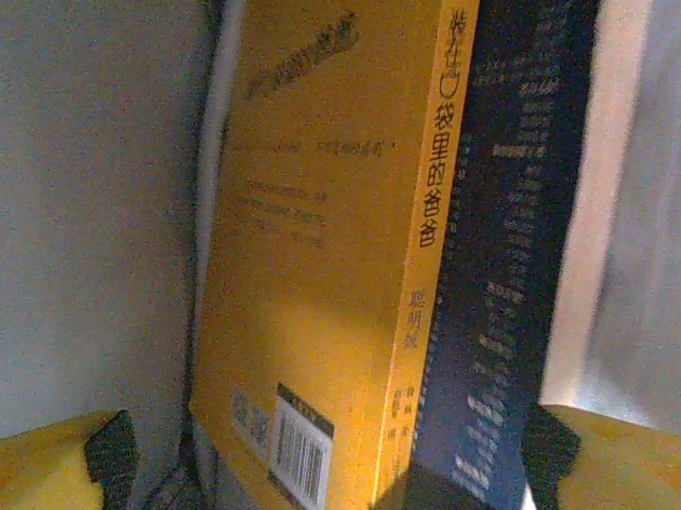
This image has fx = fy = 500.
### Would you say pixel (626, 506) or pixel (530, 416) is farther from the camera?
[A] pixel (530, 416)
[B] pixel (626, 506)
[A]

### Estimate how far from the lens pixel (79, 470) is.
[A] 24.0cm
[B] 13.2cm
[C] 43.7cm
[D] 7.3cm
[D]

### How far is pixel (48, 493) located from pixel (79, 470)?
0.8cm

### What's the distance from my viewpoint to pixel (30, 468)?
[A] 6.7cm
[B] 14.5cm
[A]

### Looking at this photo, what's the depth of pixel (53, 475)?
[A] 13.1cm
[B] 51.4cm
[C] 25.9cm
[D] 6.6cm
[D]

### What distance separates pixel (530, 416) from pixel (53, 475)?
[A] 3.0cm
[B] 13.0cm
[C] 7.9cm
[D] 4.8cm
[C]

